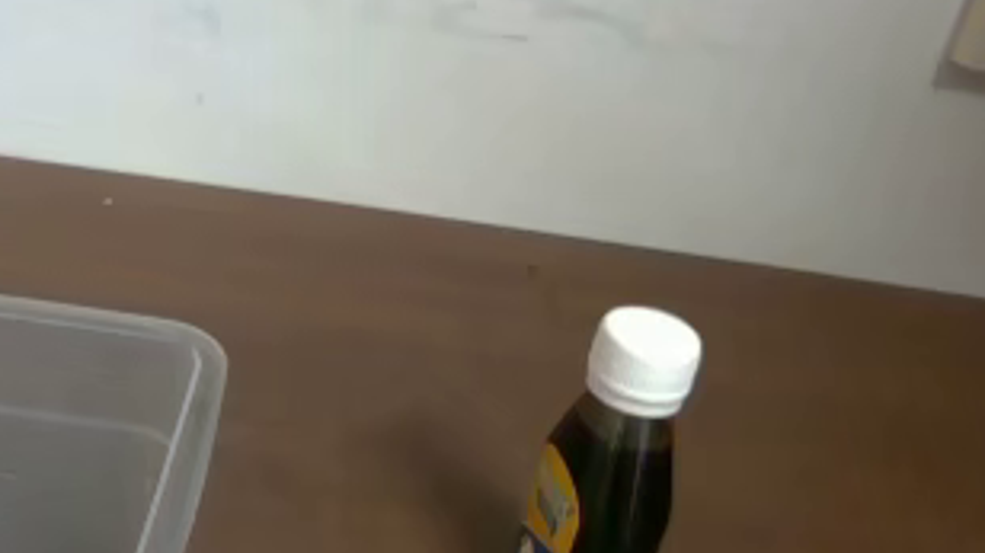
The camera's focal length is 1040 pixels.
Q: what is distance of the white cap at [650, 346] to the camera
In millimeters, please. A rough figure will do.
A: 294 millimeters
Q: What's the grasp width for the white cap at [650, 346] (millimeters)? A rough figure will do.
A: 29 millimeters
Q: What depth would a depth sensor at the camera report for the dark bottle at [593, 535] (millimeters)? A rough figure will do.
A: 313 millimeters
Q: Estimate how far the white cap at [650, 346] lies from the dark bottle at [593, 535] in the physical scene. In millimeters, please. A rough figure will do.
A: 62 millimeters
